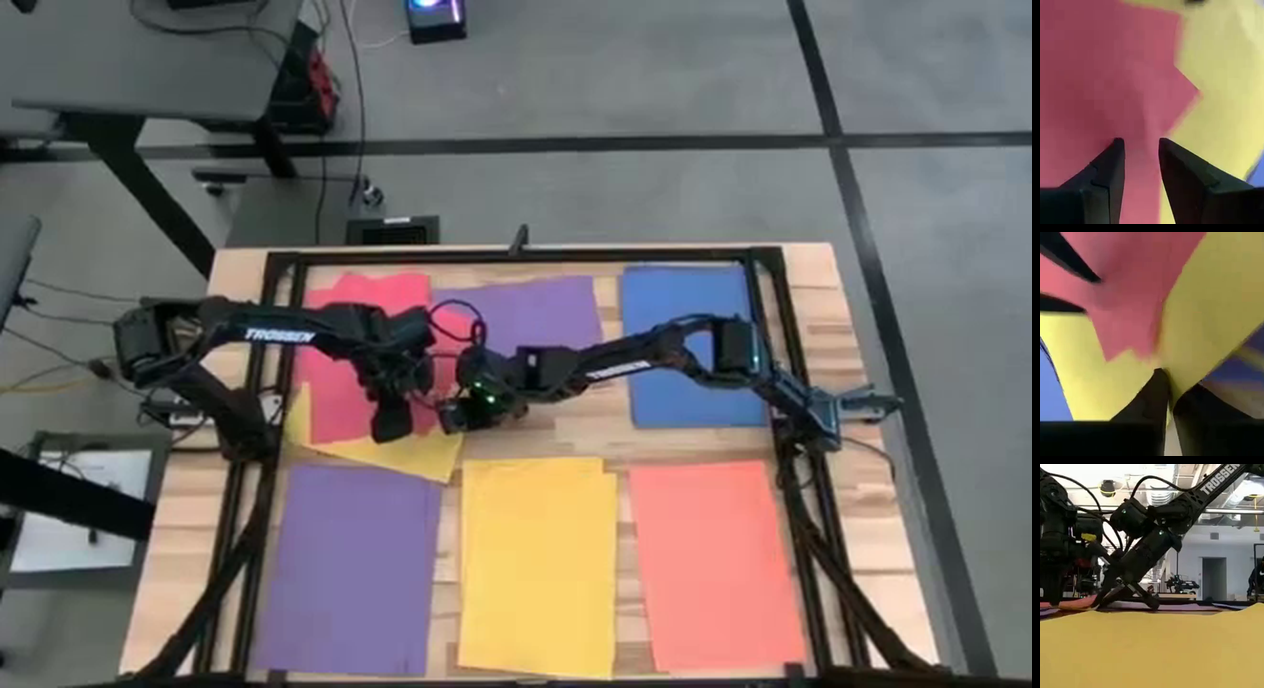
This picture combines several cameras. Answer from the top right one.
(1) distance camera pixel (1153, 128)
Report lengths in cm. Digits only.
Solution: 11.8
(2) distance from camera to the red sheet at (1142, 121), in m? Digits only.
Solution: 0.114
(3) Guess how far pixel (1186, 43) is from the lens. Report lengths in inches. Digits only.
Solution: 4.5
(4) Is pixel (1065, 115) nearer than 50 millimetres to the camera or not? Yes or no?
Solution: No.
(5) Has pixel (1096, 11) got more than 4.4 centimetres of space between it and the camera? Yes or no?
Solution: Yes.
